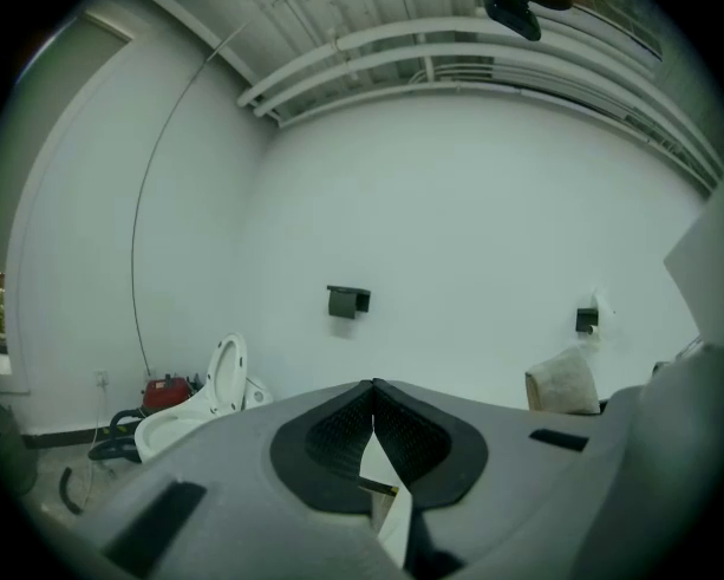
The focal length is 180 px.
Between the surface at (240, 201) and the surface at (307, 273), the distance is 100.8 cm.
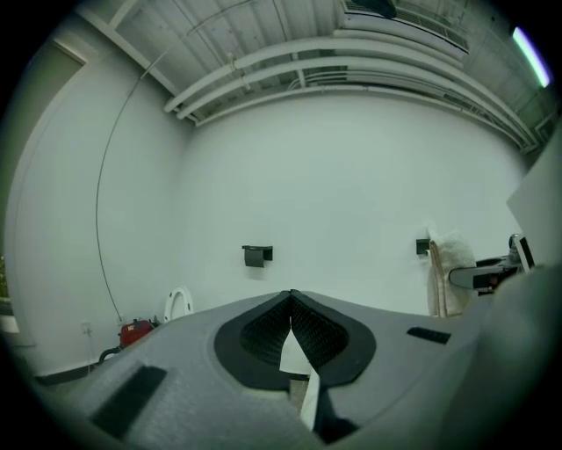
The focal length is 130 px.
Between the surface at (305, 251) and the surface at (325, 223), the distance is 22.1 cm.
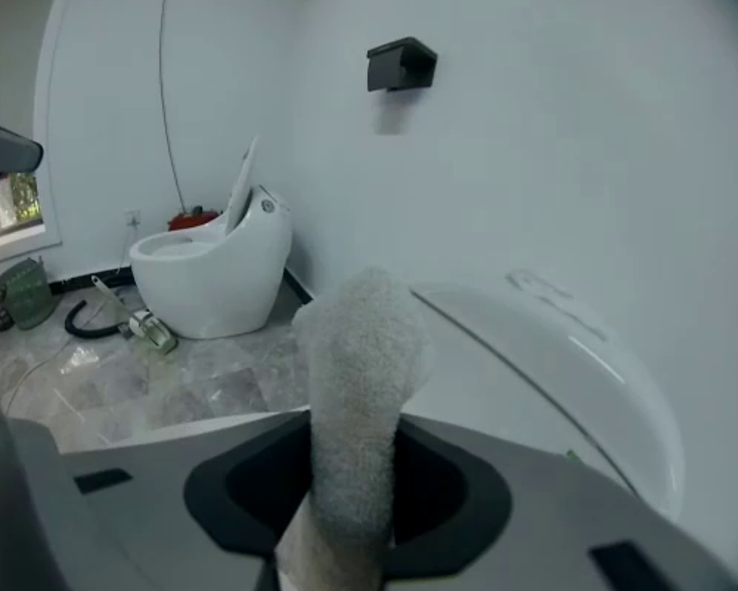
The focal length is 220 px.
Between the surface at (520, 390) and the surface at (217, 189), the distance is 163.4 cm.
